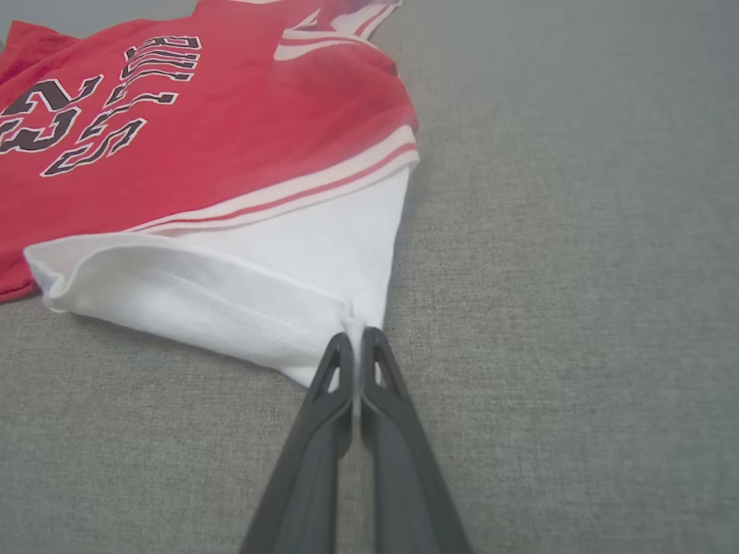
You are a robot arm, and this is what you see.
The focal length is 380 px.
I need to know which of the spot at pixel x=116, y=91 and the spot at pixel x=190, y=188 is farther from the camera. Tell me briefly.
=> The spot at pixel x=116, y=91, by depth.
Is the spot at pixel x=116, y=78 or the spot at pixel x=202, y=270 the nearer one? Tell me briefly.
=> Should be the spot at pixel x=202, y=270.
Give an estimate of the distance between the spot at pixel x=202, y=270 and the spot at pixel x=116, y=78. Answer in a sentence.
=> The distance is about 0.225 m.
